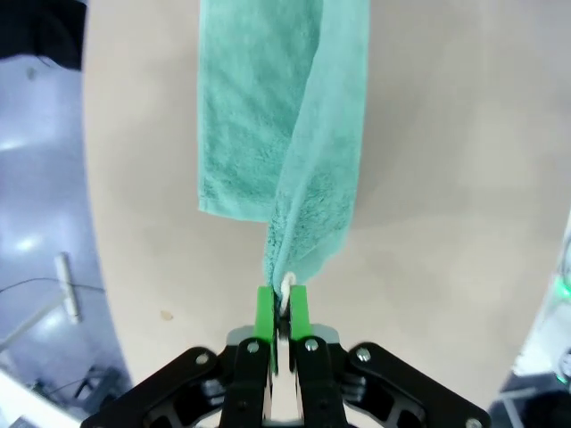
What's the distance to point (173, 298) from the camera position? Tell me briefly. 391 mm from the camera.
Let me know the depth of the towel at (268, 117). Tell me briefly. Depth: 288 mm.
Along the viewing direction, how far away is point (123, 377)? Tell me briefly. Looks like 1792 mm.
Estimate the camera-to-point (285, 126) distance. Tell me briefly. Approximately 288 mm.
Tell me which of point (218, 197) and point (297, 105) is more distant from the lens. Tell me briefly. The more distant is point (218, 197).
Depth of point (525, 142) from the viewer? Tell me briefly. Looks like 257 mm.
